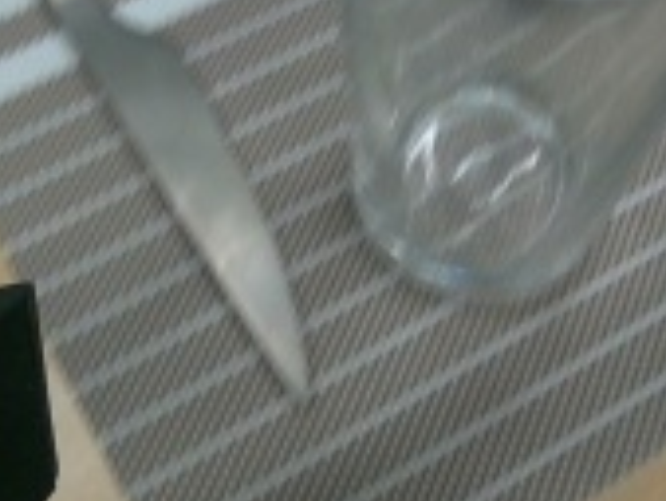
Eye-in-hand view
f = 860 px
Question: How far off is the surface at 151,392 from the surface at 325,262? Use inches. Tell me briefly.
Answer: About 1.9 in.

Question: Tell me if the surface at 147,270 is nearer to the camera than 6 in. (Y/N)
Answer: N

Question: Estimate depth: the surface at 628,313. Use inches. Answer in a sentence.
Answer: It's roughly 7.3 in from the lens.

